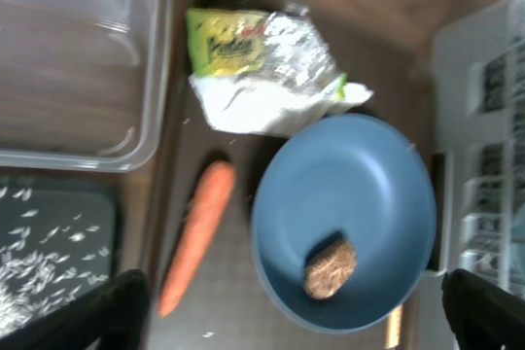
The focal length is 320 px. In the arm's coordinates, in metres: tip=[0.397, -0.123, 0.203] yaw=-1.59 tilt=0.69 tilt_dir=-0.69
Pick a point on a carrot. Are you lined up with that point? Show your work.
Carrot: at (216, 184)
Spot straight below the gripper: (194, 228)
Offset right in the picture ≈ 0.015 m
Offset up in the picture ≈ 0.036 m
Picture right, in the arm's axes = (cos(yaw), sin(yaw)) = (cos(-1.59), sin(-1.59)) = (-0.019, -1.000)
Picture up, in the arm's axes = (-sin(yaw), cos(yaw)) = (1.000, -0.019)
Move = offset right * picture right + offset up * picture up = 0.015 * (-0.019, -1.000) + 0.036 * (1.000, -0.019) = (0.036, -0.016) m
Target = tip + move = (0.397, -0.123) + (0.036, -0.016) = (0.433, -0.139) m
Distance to move = sqrt(0.036^2 + (-0.016)^2) = 0.039 m
Lined up (within 0.02 m)? 0.039 >= 0.02, so no
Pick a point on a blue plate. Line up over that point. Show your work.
Blue plate: at (346, 185)
Spot straight below the gripper: (194, 228)
Offset right in the picture ≈ 0.160 m
Offset up in the picture ≈ 0.038 m
Picture right, in the arm's axes = (cos(yaw), sin(yaw)) = (cos(-1.59), sin(-1.59)) = (-0.019, -1.000)
Picture up, in the arm's axes = (-sin(yaw), cos(yaw)) = (1.000, -0.019)
Move = offset right * picture right + offset up * picture up = 0.160 * (-0.019, -1.000) + 0.038 * (1.000, -0.019) = (0.035, -0.161) m
Target = tip + move = (0.397, -0.123) + (0.035, -0.161) = (0.432, -0.284) m
Distance to move = sqrt(0.035^2 + (-0.161)^2) = 0.165 m
Already lined up (within 0.02 m)? 0.165 >= 0.02, so no
